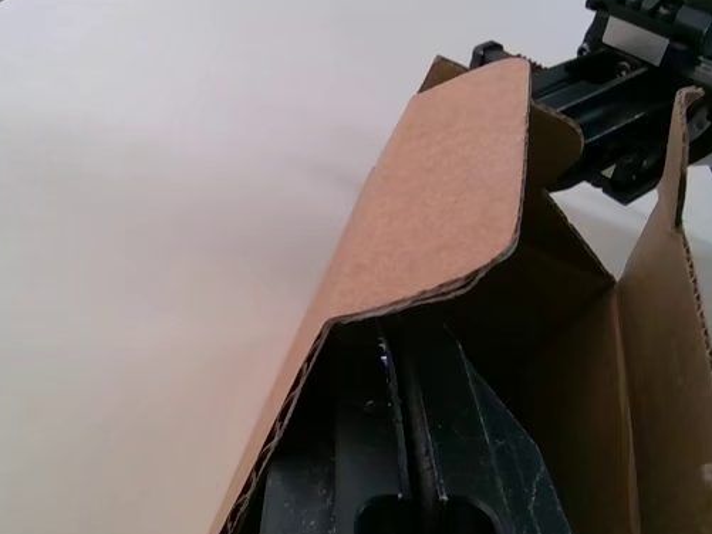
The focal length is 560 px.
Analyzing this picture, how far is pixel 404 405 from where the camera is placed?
65 mm

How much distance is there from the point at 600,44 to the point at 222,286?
138 mm

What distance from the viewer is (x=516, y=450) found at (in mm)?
62

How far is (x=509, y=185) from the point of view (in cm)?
6.8

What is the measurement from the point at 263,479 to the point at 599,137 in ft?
0.41

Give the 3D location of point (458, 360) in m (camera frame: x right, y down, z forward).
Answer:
(0.013, 0.012, 0.071)

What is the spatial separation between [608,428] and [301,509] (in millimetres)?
79

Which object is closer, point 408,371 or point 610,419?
point 408,371

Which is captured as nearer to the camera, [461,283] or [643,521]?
[461,283]

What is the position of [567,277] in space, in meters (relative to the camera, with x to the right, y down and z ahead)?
(0.053, 0.003, 0.141)

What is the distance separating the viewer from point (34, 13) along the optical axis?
25.4 cm

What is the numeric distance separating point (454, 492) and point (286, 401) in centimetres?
2.1

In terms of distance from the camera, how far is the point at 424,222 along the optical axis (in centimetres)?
7.1

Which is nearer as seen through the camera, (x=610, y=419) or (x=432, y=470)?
(x=432, y=470)

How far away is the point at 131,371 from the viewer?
15.5cm

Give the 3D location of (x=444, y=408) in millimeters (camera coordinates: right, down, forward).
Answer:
(10, 16, 64)

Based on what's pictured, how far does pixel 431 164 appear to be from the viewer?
0.277ft

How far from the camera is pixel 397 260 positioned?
67 mm

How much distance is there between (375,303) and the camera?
2.49 inches
